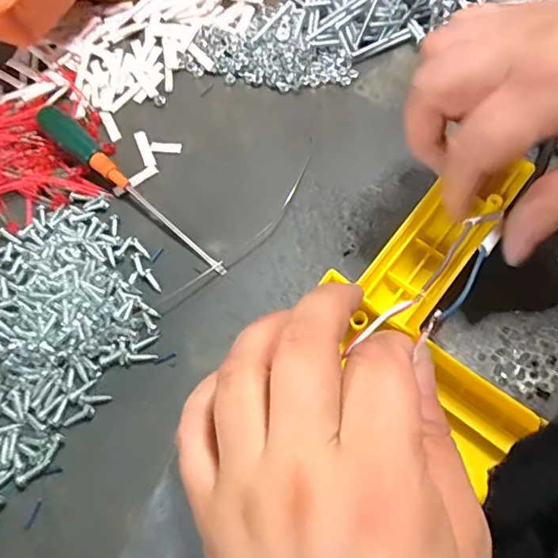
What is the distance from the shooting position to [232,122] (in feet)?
1.024

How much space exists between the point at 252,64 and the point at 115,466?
246mm

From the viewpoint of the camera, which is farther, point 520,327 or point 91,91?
point 91,91

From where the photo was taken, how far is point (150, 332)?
0.823 ft

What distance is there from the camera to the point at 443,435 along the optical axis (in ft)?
0.566

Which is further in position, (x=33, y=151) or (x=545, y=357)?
(x=33, y=151)

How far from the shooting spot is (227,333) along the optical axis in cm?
25.2

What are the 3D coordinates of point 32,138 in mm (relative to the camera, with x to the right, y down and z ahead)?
(-144, -83, 301)

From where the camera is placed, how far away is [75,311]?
0.251 meters

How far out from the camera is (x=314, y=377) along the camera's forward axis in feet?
0.503

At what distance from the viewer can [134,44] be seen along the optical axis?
33.7 cm

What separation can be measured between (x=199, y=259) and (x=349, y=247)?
79 mm

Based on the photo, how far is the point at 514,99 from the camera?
0.176m

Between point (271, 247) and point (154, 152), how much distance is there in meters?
0.096

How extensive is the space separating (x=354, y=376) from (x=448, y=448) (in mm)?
44

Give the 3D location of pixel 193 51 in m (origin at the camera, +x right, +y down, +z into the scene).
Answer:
(-0.056, -0.152, 0.330)

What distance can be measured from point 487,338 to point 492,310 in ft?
0.050

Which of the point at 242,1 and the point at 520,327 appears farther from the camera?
the point at 242,1

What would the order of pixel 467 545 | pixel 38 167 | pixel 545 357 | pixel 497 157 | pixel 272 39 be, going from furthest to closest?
pixel 272 39, pixel 38 167, pixel 545 357, pixel 497 157, pixel 467 545

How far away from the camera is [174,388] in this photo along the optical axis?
0.798 ft

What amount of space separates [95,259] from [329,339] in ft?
0.506

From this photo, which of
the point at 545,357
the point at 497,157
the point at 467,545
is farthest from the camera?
the point at 545,357

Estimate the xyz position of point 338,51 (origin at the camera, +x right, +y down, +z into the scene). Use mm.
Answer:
(40, -150, 323)
